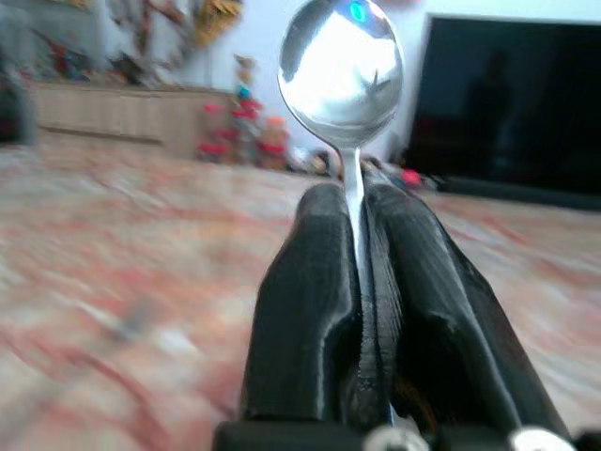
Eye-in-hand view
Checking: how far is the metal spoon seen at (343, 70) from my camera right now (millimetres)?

114

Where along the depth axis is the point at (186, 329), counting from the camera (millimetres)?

329

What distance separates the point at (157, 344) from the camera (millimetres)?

307

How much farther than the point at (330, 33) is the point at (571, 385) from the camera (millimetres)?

191

